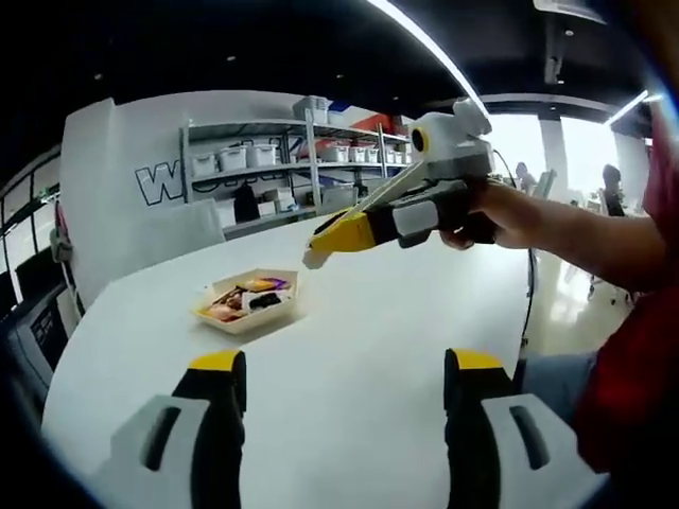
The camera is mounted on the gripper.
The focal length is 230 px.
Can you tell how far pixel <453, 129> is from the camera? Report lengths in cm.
Looks like 15.3 centimeters.
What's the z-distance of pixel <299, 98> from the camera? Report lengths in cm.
Looks like 292.3 centimeters.
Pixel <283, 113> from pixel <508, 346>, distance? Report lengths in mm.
3569 millimeters or so.
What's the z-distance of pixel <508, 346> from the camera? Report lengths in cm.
Approximately 19.9 centimeters.
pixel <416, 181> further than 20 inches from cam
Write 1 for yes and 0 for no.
0
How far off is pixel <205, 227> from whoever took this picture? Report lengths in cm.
Somewhere near 100.7 centimeters.
